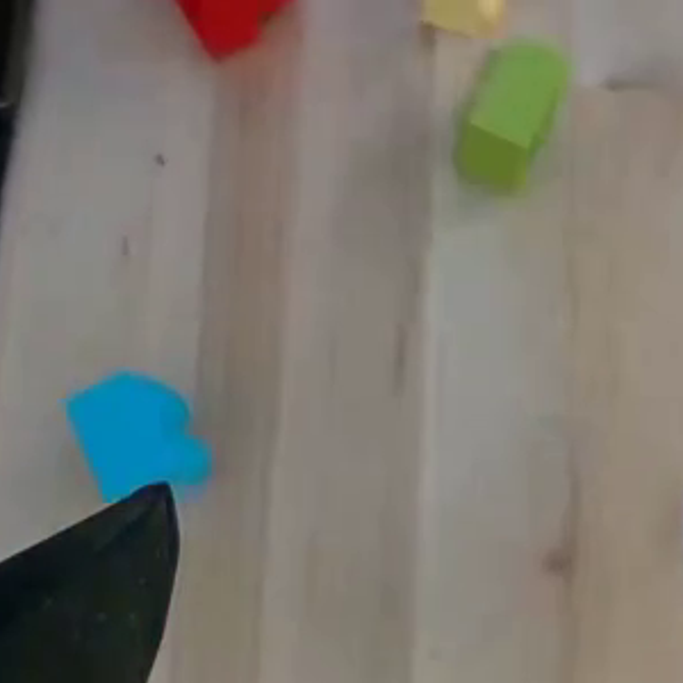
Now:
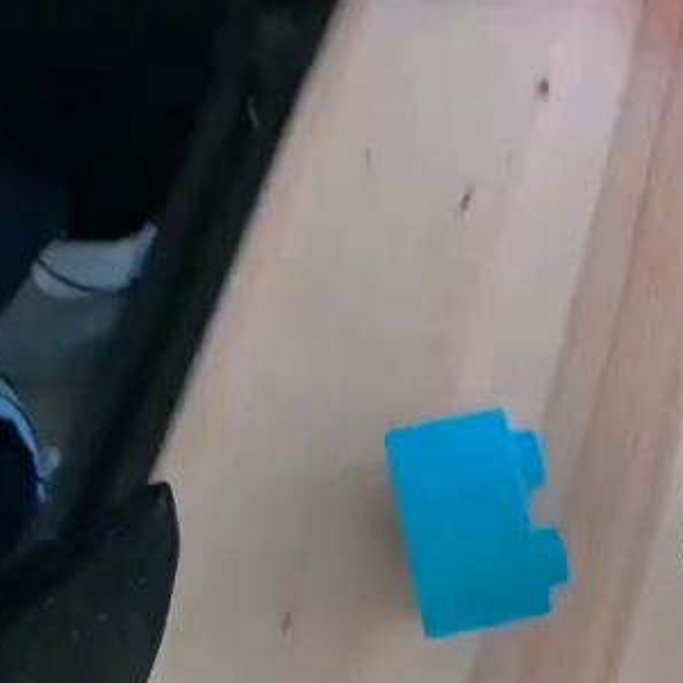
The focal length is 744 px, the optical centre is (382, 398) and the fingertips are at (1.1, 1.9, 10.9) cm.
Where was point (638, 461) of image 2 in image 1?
[259, 384]
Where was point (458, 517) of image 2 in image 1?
[123, 443]
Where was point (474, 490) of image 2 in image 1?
[129, 425]
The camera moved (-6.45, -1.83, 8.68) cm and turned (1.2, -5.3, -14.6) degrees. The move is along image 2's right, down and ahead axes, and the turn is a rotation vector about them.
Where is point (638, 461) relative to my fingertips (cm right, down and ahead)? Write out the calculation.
Same point in image 1: (259, 384)
Lens distortion: small
Corrected for the turn = (259, 384) rotated by (-1.2, 5.3, 14.6) degrees = (334, 378)
Disparity in x = 334 - 638 = -304 px
Pixels from centre = 334 - 382 = -48 px
Depth = (focal length · move right - pixels from centre · move ahead) / disparity = (744 · (-6.45) - (-48) · 8.68) / (-304) = (-4798.8 - (-416.64)) / (-304) = -4382.16 / (-304) = 14.4 cm
Right of the camera = (x - centre x) · depth / focal length = (638 - 382) · 14.4 / 744 = 5.0 cm
Down from the camera = (y - centre y) · depth / focal length = (461 - 398) · 14.4 / 744 = 1.2 cm
From the fingertips = (right, down, depth) - fingertips = (5.0, 1.2, 14.4) - (1.1, 1.9, 10.9) = (3.9, -0.7, 3.5) cm
If I closed now, would that point be between the fingertips? no
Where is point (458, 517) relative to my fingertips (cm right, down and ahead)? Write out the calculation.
Same point in image 1: (123, 443)
Lens distortion: small
Corrected for the turn = (123, 443) rotated by (-1.2, 5.3, 14.6) degrees = (192, 401)
Disparity in x = 192 - 458 = -266 px
Pixels from centre = 192 - 382 = -190 px
Depth = (focal length · move right - pixels from centre · move ahead) / disparity = (744 · (-6.45) - (-190) · 8.68) / (-266) = (-4798.8 - (-1649.2)) / (-266) = -3149.6 / (-266) = 11.8 cm
Right of the camera = (x - centre x) · depth / focal length = (458 - 382) · 11.8 / 744 = 1.2 cm
Down from the camera = (y - centre y) · depth / focal length = (517 - 398) · 11.8 / 744 = 1.9 cm
From the fingertips = (right, down, depth) - fingertips = (1.2, 1.9, 11.8) - (1.1, 1.9, 10.9) = (0.1, 0.0, 0.9) cm
If I closed now, would that point be between the fingertips? maybe
